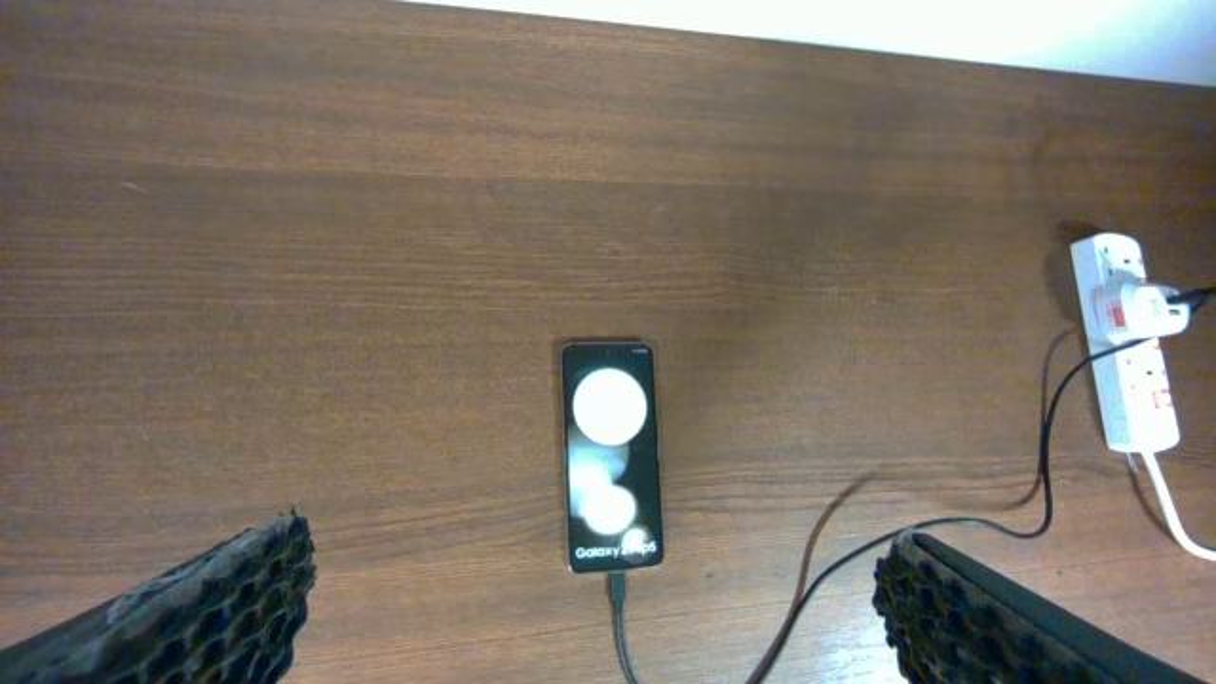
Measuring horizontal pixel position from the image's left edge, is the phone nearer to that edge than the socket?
yes

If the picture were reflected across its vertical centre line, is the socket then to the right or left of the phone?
left

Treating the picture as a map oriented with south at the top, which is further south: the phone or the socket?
the socket

